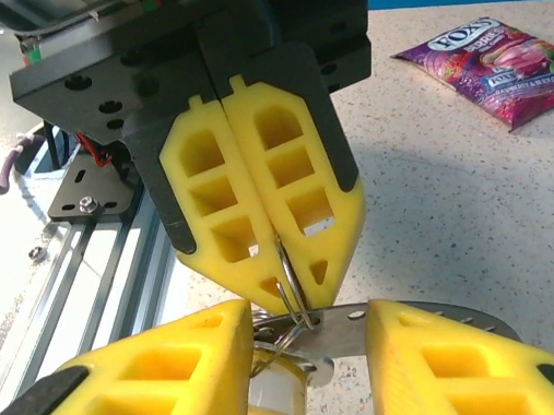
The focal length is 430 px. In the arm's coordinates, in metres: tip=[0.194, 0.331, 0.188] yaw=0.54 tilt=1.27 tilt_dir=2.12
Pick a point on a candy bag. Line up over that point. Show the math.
Candy bag: pixel (514, 73)
Going straight down, the gripper lands at: (312, 363)
Error right in the picture ~ 0.193 m
Error up in the picture ~ 0.307 m
Picture right, in the arm's axes = (cos(yaw), sin(yaw)) = (cos(0.54), sin(0.54)) = (0.858, 0.514)
Picture up, in the arm's axes = (-sin(yaw), cos(yaw)) = (-0.514, 0.858)
Move = error right * picture right + error up * picture up = 0.193 * (0.858, 0.514) + 0.307 * (-0.514, 0.858) = (0.008, 0.363) m
Target = tip + move = (0.194, 0.331) + (0.008, 0.363) = (0.202, 0.694) m
Length of the move = sqrt(0.008**2 + 0.363**2) = 0.363 m
Lined up already (within 0.02 m)? 0.363 >= 0.02, so no
